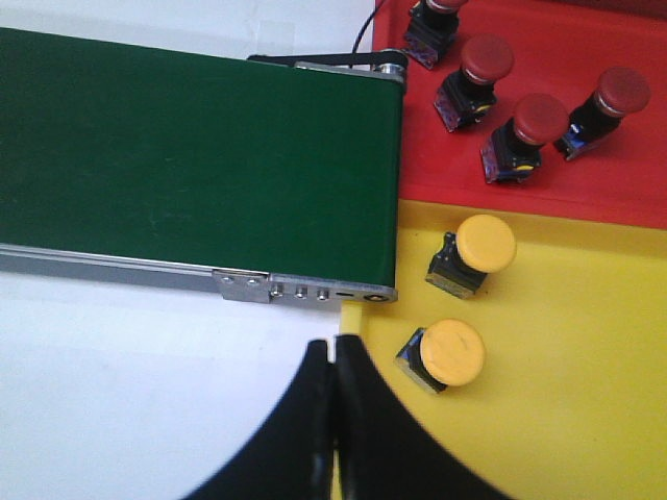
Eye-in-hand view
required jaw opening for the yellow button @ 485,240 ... 36mm
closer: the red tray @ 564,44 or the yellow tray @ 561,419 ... The yellow tray
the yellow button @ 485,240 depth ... 319mm
